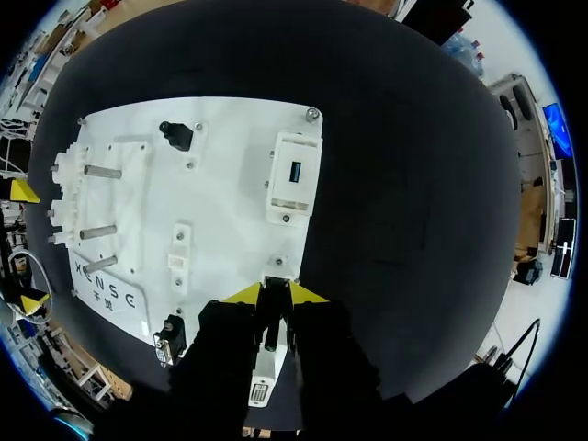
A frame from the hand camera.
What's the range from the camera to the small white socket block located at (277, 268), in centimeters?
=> Roughly 13.5 centimeters.
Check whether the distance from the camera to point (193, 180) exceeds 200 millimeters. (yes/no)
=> no
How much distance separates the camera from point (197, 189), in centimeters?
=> Depth: 13.4 centimeters.
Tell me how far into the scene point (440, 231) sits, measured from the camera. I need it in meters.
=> Point (440, 231) sits about 0.143 meters away.
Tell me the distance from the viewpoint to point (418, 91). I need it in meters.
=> It's roughly 0.134 meters from the lens.
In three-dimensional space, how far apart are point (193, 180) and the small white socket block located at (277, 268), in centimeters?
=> 9.0 centimeters or so.
